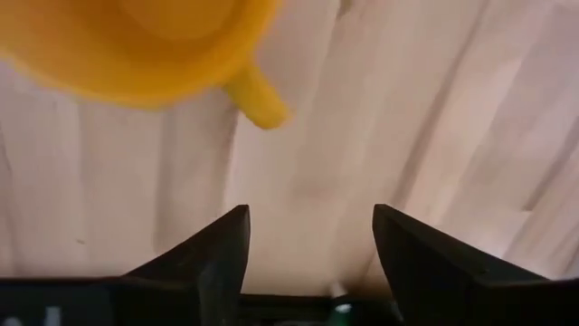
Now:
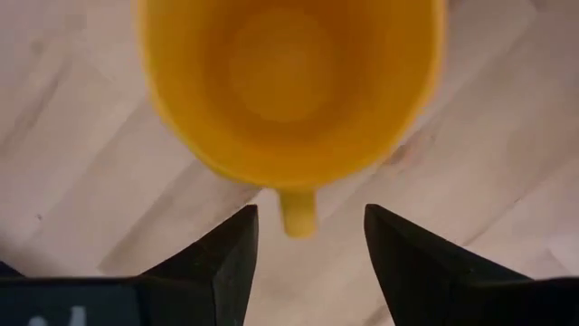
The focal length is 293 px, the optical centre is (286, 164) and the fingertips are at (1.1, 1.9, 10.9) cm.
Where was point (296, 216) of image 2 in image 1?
[255, 108]
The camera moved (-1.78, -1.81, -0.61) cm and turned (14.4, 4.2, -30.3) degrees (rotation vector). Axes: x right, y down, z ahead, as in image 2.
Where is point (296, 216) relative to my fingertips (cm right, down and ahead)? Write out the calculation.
Match in image 1: (255, 108)
Lens distortion: small
Without the rotation = (255, 108) rotated by (-14.4, -4.2, 30.3) degrees = (248, 165)
Disparity in y = 165 − 216 = -51 px
Pixels from centre = 165 − 164 = 1 px
Depth = (focal length × move down − pixels from centre × move ahead) / disparity = (293 × (-1.81) − 1 × (-0.61)) / (-51) = (-530.33 − (-0.61)) / (-51) = -529.72 / (-51) = 10.4 cm
Right of the camera = (x − centre x) × depth / focal length = (296 − 286) × 10.4 / 293 = 0.4 cm
Down from the camera = (y − centre y) × depth / focal length = (216 − 164) × 10.4 / 293 = 1.8 cm
From the fingertips = (right, down, depth) − fingertips = (0.4, 1.8, 10.4) − (1.1, 1.9, 10.9) = (-0.7, -0.1, -0.5) cm
Is that point where the fingertips would close? yes
